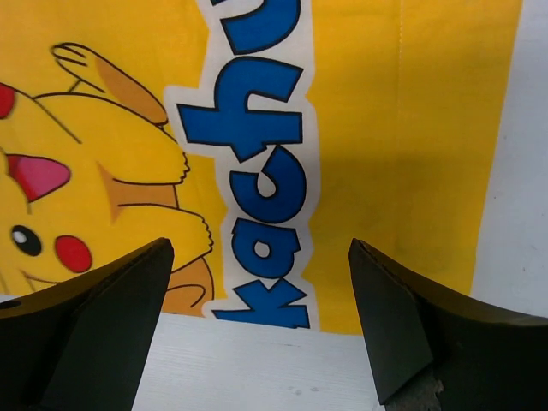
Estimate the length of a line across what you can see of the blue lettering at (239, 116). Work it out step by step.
Actual span ≈ 5.6 cm
Edges: (239, 57), (239, 162)
Span in the image = 162 - 57 = 105 px
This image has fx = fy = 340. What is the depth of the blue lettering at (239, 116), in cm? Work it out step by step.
Distance from the camera = focal length * actual span / span in the image = 340 * 5.6 / 105 = 18.1 cm
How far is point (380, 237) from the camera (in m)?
0.201
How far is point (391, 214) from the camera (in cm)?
19.2
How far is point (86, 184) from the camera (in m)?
0.228
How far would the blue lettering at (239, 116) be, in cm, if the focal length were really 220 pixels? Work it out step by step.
Distance from the camera = focal length * actual span / span in the image = 220 * 5.6 / 105 = 11.7 cm
